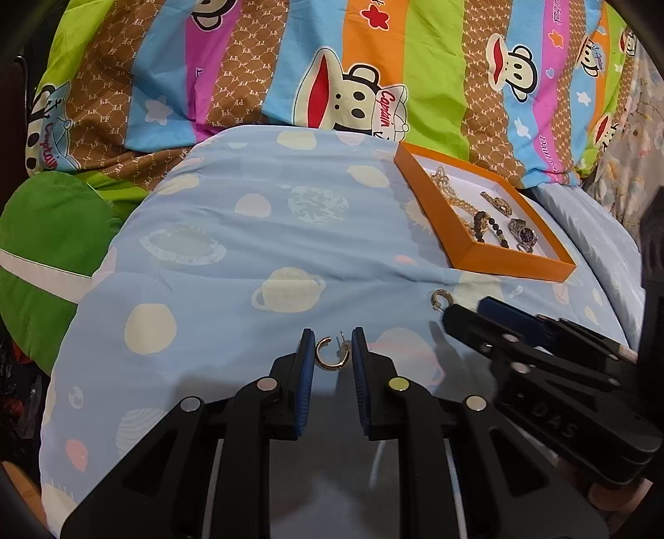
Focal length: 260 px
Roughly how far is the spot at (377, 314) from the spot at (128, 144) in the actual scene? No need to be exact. Around 464 mm.
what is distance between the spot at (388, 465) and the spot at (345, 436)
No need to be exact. Roughly 27 mm.
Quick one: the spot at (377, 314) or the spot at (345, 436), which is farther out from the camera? The spot at (377, 314) is further.
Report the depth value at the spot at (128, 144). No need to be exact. Roughly 293 mm.
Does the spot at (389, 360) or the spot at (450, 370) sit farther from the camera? Looks like the spot at (450, 370).
